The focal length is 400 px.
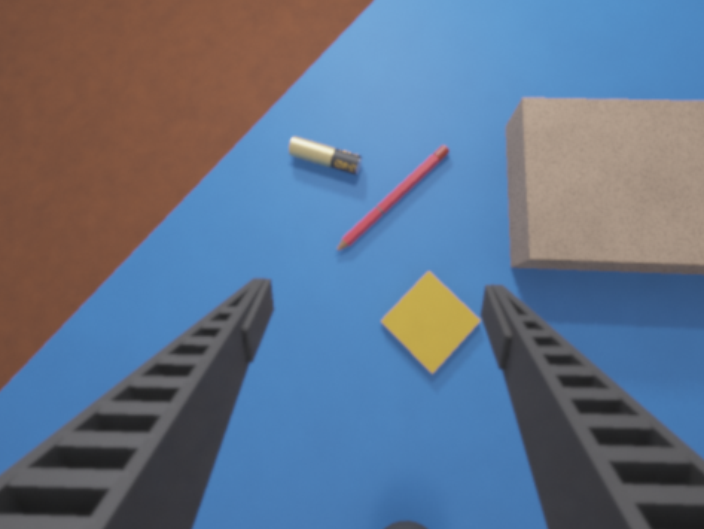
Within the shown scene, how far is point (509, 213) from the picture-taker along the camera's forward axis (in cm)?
33.6

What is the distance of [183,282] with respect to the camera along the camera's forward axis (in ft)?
1.199

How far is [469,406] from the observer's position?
1.072 feet

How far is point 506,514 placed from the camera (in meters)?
0.315

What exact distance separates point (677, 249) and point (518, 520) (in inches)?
9.16

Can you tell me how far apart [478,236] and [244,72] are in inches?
48.17

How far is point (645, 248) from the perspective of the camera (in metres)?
0.275

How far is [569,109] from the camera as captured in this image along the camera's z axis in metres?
0.293

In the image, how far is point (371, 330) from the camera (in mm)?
342

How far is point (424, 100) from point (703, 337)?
309 millimetres

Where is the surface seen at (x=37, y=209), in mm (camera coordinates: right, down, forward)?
(-962, -187, 1302)

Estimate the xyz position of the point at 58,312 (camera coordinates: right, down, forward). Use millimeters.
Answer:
(-839, 122, 1252)

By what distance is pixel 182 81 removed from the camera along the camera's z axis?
51.50 inches
